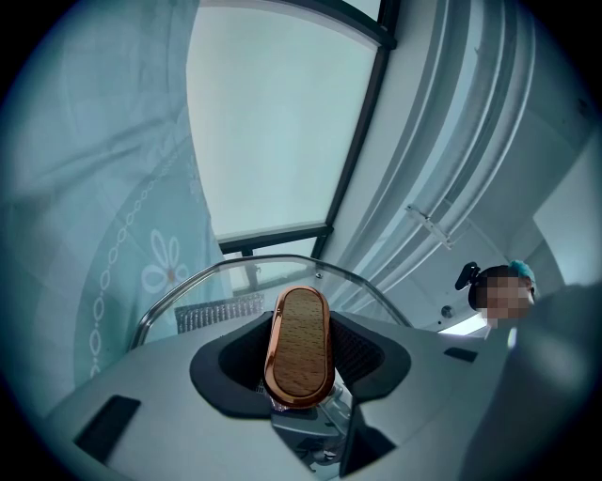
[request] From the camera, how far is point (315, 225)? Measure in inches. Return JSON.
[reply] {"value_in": 57.2}
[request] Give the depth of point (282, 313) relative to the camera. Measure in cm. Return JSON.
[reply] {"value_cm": 9.3}
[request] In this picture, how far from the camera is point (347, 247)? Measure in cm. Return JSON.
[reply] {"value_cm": 138.8}
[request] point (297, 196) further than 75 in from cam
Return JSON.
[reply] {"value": false}
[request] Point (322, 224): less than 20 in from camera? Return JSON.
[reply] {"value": false}
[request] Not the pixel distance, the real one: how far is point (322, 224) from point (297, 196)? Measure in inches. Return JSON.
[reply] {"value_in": 18.4}
